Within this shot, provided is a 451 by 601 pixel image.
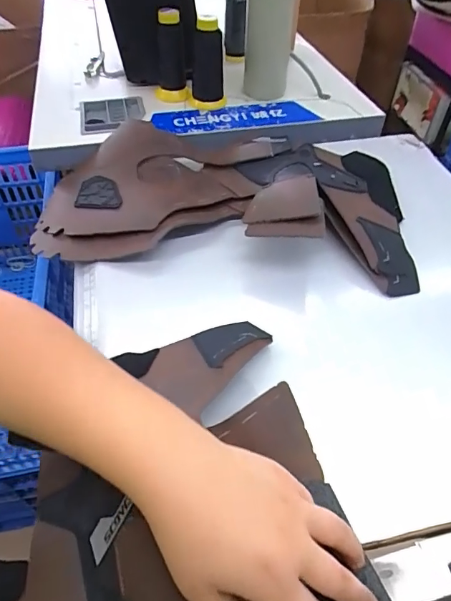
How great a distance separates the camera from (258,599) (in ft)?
0.763

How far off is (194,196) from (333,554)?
0.388 meters

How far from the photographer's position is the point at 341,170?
55.2 cm

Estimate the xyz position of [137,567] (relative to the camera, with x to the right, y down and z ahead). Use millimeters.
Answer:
(-56, 170, 273)

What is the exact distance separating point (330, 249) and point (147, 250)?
0.642 feet

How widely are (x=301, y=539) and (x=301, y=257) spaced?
0.955ft

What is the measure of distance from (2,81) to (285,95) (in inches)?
37.07

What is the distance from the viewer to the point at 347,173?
0.550 meters

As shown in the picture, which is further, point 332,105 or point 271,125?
point 332,105

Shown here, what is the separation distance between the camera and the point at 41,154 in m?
0.583

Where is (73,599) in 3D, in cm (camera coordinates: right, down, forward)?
(-9.6, 18.9, 27.2)

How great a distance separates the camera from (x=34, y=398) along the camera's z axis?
0.266m

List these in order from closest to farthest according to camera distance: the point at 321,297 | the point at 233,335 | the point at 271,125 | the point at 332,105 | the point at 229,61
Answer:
the point at 233,335 → the point at 321,297 → the point at 271,125 → the point at 332,105 → the point at 229,61

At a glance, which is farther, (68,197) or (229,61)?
(229,61)

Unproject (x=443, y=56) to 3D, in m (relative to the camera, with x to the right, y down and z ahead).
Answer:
(0.698, -0.783, 1.378)

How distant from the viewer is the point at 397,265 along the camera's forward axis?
463mm

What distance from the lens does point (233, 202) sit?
521 millimetres

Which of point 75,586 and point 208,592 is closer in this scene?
point 208,592

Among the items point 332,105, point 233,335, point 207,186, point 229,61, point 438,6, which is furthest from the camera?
point 438,6

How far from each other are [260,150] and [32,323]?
0.399 metres

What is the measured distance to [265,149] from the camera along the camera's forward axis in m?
0.576

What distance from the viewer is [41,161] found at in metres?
0.592

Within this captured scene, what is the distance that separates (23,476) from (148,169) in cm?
58.6
